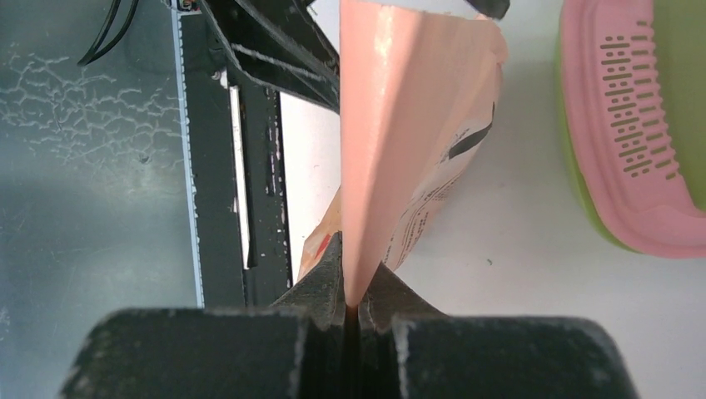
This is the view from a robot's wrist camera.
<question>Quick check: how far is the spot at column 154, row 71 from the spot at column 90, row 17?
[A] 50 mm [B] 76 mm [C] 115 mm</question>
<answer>[C]</answer>
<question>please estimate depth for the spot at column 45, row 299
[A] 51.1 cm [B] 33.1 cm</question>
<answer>[A]</answer>
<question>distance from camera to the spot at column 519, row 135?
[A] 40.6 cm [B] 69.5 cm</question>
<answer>[A]</answer>
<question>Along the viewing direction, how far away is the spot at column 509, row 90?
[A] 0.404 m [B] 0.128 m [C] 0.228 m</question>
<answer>[A]</answer>
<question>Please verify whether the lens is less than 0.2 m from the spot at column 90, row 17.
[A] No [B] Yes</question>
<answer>[A]</answer>
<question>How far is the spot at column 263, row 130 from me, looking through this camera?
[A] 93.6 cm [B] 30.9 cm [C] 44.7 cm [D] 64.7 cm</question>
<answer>[C]</answer>
